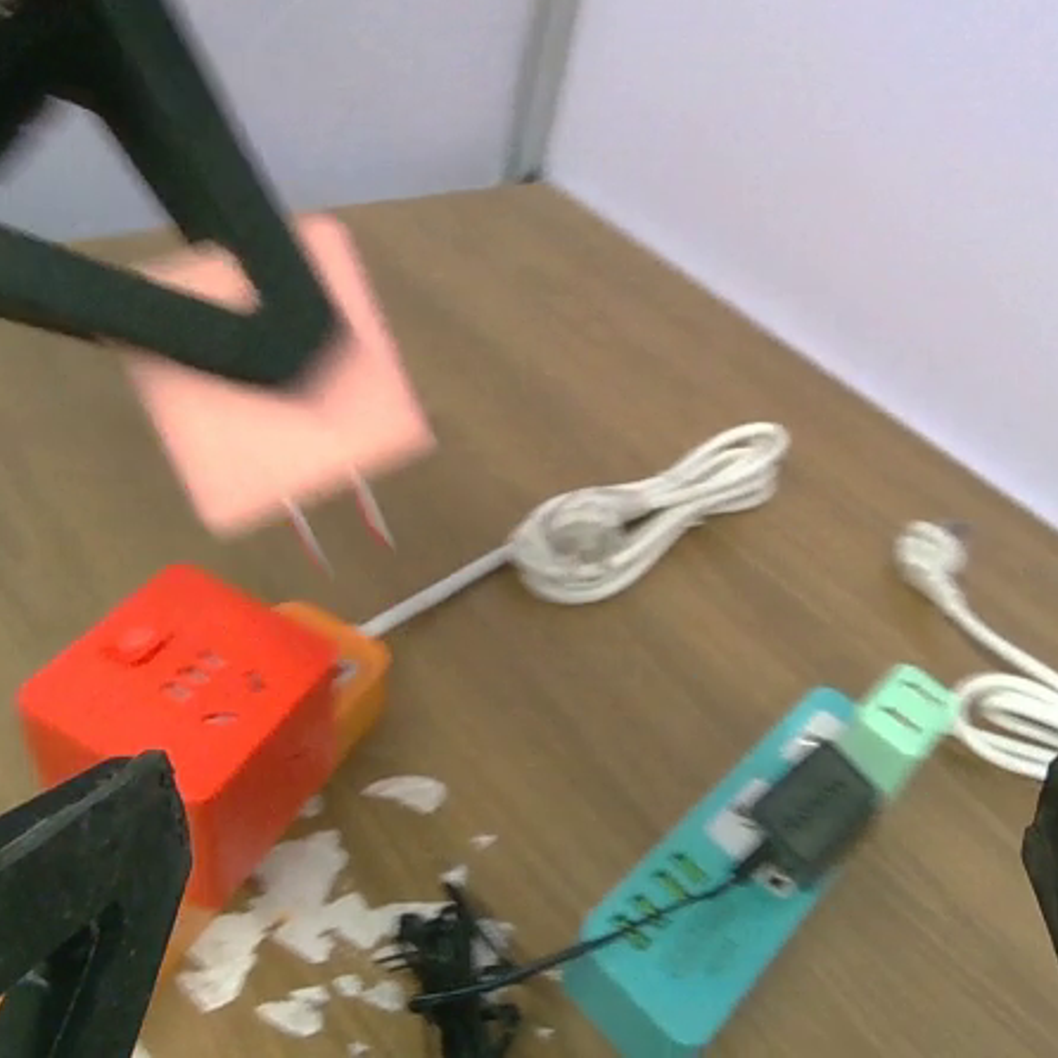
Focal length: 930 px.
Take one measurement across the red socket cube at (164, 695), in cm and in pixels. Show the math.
Actual span: about 7.9 cm
Endpoints: (87, 629), (298, 810)
Apparent span = sqrt((298 - 87)^2 + (810 - 629)^2) = 278 px
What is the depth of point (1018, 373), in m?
0.584
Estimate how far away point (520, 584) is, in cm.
42.8
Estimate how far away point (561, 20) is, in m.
0.743
